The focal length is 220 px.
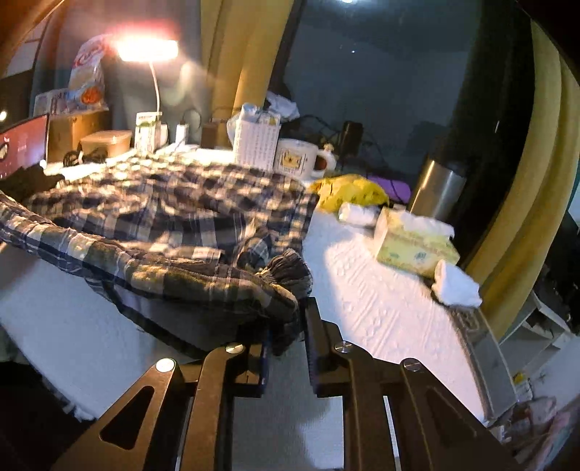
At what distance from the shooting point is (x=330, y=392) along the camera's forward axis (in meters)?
0.06

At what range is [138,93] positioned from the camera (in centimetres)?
39.8

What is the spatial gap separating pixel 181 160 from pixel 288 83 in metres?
0.34

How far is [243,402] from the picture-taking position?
0.12 metres

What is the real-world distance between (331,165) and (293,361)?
449 millimetres

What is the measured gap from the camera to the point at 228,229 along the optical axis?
0.22 metres

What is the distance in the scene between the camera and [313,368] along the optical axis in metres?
0.07

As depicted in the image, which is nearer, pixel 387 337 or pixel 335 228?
pixel 387 337

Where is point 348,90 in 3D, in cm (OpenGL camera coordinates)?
(17.5, 44.1, -50.6)

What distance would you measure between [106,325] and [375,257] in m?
0.31

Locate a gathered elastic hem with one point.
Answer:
(286, 272)

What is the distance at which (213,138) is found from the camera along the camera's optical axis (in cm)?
48.8

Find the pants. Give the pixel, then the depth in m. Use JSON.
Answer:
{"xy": [163, 202], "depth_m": 0.240}

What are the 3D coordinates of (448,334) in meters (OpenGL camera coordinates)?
(0.184, -0.102, -0.188)

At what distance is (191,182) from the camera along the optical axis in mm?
323

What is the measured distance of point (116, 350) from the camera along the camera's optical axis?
114 millimetres

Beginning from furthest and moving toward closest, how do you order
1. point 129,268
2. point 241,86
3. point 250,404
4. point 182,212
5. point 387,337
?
point 241,86 > point 182,212 > point 387,337 > point 250,404 > point 129,268

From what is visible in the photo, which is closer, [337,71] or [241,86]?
[241,86]

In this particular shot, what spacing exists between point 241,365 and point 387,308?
19.1cm
